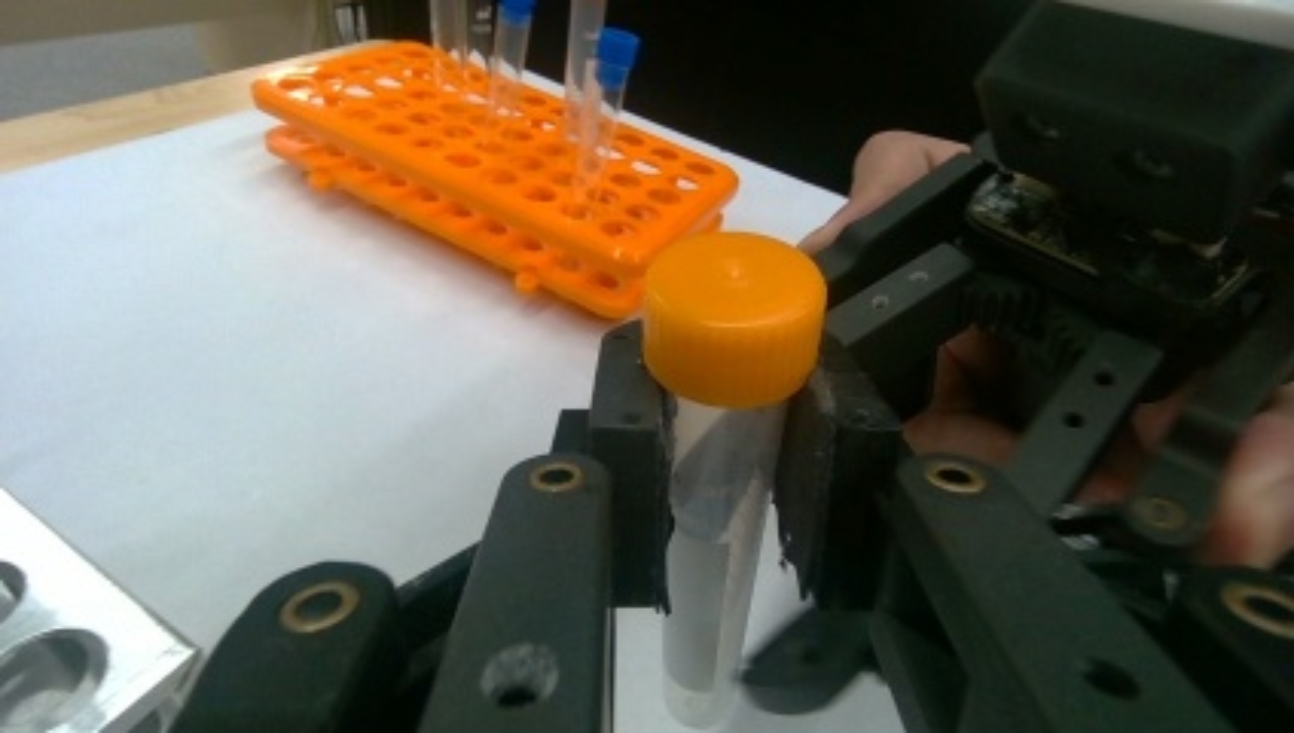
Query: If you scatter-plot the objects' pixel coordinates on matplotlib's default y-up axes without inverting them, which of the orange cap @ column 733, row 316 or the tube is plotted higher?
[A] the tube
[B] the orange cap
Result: A
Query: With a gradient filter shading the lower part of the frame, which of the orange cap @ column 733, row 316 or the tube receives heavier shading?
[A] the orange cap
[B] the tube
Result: B
